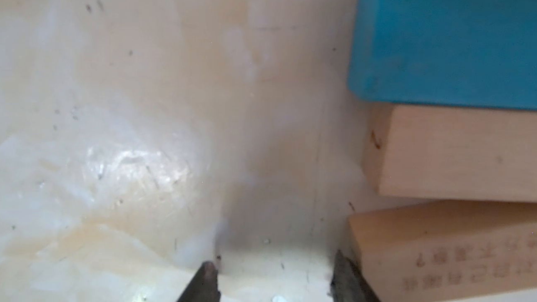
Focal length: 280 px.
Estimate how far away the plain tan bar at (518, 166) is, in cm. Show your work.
Real span ≈ 2.5 cm
Edges: (517, 201), (522, 110)
Span in pixels = √((522 − 517)² + (201 − 110)²) = 91 px
Depth = focal length × real span ÷ span in pixels = 280 × 2.5 ÷ 91 = 7.7 cm
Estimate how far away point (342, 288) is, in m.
0.093
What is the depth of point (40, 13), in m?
0.074
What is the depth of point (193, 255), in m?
0.098
